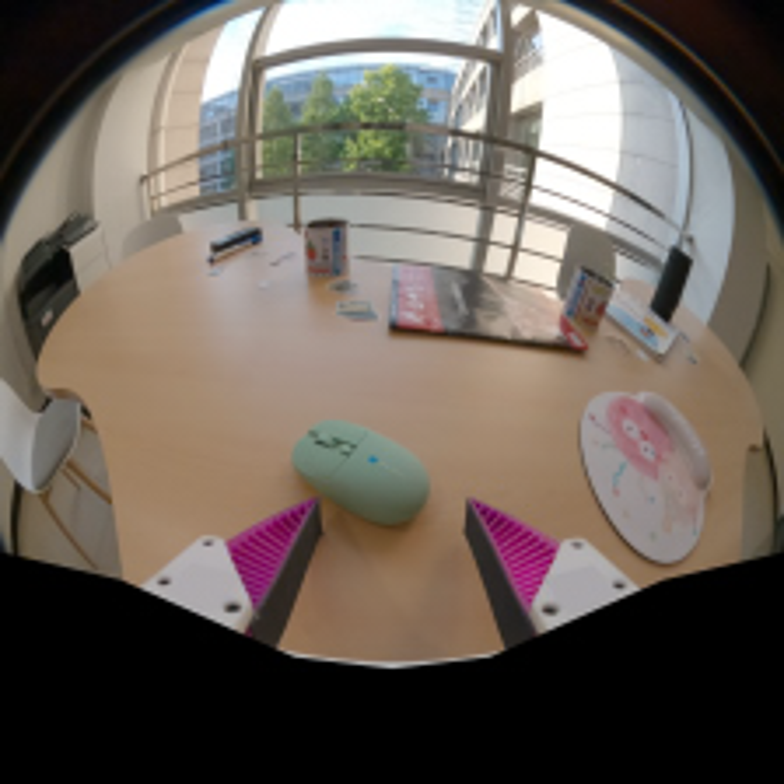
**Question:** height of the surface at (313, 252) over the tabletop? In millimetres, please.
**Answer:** 41

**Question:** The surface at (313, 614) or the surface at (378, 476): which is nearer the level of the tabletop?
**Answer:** surface at (313, 614)

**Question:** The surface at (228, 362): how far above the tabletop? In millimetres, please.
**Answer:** 0

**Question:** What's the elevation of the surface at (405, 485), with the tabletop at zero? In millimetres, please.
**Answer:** 30

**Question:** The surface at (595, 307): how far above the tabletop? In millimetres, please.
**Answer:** 37

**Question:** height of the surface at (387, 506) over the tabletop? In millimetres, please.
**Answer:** 24

